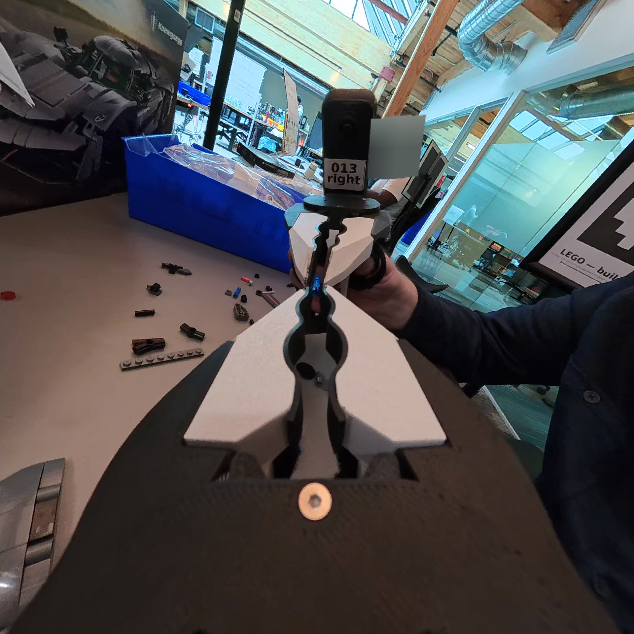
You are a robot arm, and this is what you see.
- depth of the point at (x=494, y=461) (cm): 5.9
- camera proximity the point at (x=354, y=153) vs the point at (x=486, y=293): point at (x=354, y=153)
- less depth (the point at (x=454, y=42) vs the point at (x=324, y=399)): point at (x=324, y=399)
